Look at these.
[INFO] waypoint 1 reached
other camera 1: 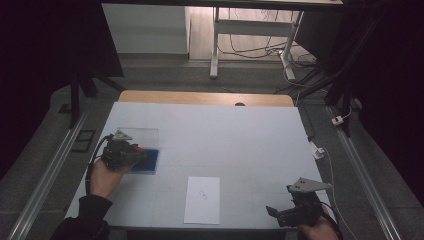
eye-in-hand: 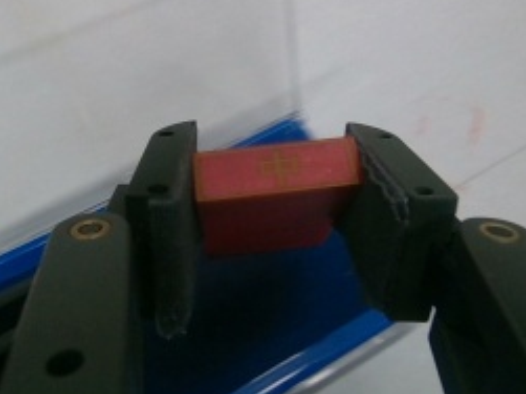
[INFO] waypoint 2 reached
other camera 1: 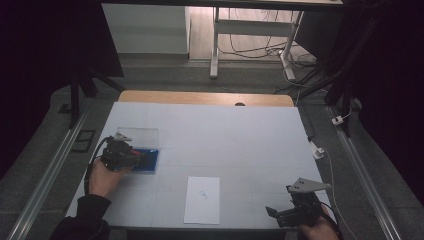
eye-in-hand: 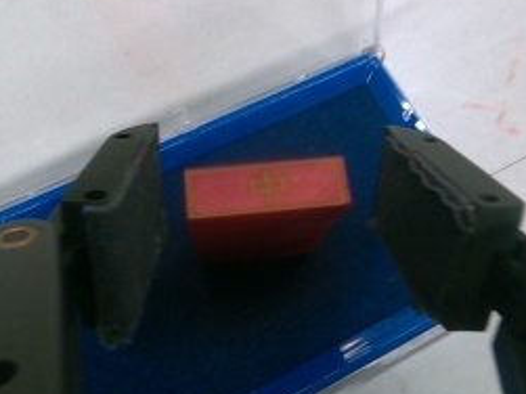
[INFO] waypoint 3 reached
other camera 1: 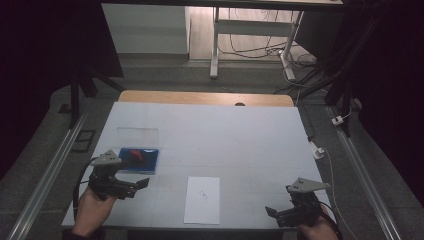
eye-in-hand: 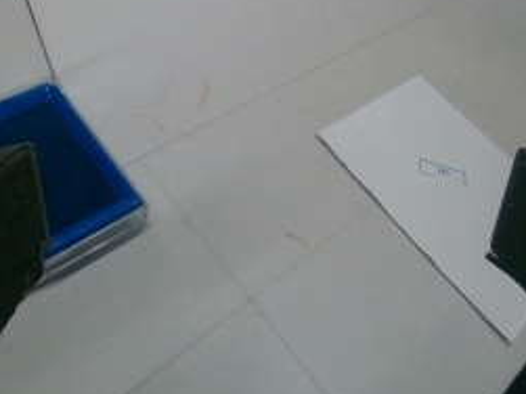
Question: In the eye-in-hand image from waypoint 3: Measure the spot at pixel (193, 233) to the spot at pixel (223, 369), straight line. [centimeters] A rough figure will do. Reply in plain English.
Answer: In the real scene, the spot at pixel (193, 233) and the spot at pixel (223, 369) are separated by 7 cm, point to point.

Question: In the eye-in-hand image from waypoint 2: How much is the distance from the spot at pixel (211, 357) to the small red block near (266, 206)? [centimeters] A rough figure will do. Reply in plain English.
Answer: The real-world distance between the spot at pixel (211, 357) and the small red block near (266, 206) is approximately 5 cm.

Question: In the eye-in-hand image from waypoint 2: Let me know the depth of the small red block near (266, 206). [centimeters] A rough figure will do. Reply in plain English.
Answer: The depth of the small red block near (266, 206) is 9 cm.

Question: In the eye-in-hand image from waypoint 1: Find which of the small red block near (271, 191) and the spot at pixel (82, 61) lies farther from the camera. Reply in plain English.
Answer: Of the small red block near (271, 191) and the spot at pixel (82, 61), the more remote from the camera is the spot at pixel (82, 61).

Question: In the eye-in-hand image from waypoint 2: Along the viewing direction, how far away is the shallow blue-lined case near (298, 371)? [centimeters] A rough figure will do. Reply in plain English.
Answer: The estimated depth of the shallow blue-lined case near (298, 371) from the camera is 12 cm.

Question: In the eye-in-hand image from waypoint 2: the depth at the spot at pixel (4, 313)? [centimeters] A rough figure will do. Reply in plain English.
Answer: Measured from the camera, the spot at pixel (4, 313) is 6 cm away.

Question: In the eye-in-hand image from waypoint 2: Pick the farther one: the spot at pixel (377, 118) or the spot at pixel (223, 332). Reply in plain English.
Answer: Measured from the camera, the farther of the spot at pixel (377, 118) and the spot at pixel (223, 332) is the spot at pixel (377, 118).

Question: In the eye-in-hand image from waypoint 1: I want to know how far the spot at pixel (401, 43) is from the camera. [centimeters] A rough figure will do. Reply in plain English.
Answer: The spot at pixel (401, 43) appears at a camera distance of 22 cm.

